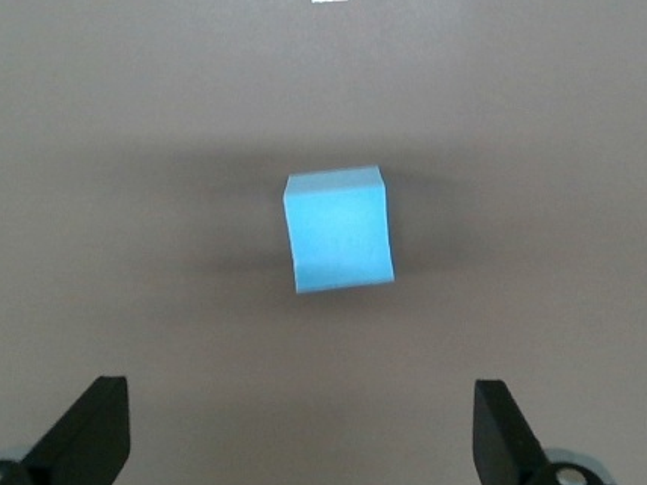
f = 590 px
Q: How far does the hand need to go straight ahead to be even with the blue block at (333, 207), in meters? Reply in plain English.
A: That'd be 0.187 m.
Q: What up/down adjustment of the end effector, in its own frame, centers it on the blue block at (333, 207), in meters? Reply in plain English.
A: About 0.023 m up.
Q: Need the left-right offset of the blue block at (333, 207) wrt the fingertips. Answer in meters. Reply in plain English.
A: 0.006 m to the right to line up with the blue block at (333, 207).
